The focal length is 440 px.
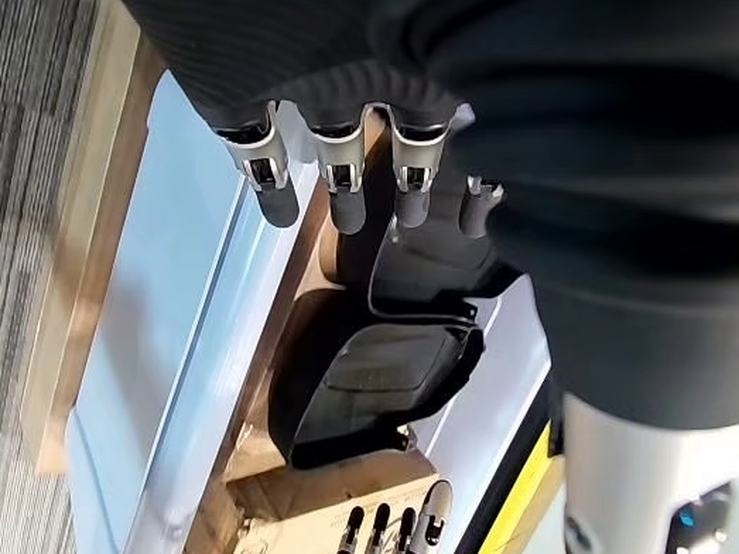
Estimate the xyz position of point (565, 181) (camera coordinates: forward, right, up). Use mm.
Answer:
(55, 24, 11)

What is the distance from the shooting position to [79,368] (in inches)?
19.44

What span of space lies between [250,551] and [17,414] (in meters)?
0.552

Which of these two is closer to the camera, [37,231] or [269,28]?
[269,28]

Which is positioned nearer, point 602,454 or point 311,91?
point 602,454

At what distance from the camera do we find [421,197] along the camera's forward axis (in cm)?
17.6

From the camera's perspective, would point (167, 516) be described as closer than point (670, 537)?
No

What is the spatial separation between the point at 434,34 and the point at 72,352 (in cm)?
54.9

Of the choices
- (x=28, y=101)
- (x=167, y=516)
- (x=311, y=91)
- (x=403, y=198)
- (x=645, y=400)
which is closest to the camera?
(x=645, y=400)

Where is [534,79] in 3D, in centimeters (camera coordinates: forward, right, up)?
(5.4, 1.9, 2.3)

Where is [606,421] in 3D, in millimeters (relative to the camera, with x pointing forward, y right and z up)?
(62, 34, -21)

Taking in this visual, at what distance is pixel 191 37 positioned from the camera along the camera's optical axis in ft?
0.258

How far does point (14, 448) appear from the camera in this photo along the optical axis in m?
0.683

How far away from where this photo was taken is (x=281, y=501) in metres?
0.361

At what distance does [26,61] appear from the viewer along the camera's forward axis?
0.537 m

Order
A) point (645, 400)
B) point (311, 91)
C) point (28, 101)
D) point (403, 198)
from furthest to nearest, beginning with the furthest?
point (28, 101), point (403, 198), point (311, 91), point (645, 400)

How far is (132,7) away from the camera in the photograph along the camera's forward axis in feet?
0.250

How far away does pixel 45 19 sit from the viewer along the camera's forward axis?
534 millimetres

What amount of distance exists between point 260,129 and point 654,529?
0.411 feet

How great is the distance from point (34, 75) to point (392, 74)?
64.1cm

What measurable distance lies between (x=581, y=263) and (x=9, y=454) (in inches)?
35.76

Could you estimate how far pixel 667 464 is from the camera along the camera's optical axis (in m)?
0.059

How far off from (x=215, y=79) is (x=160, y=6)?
1.7cm
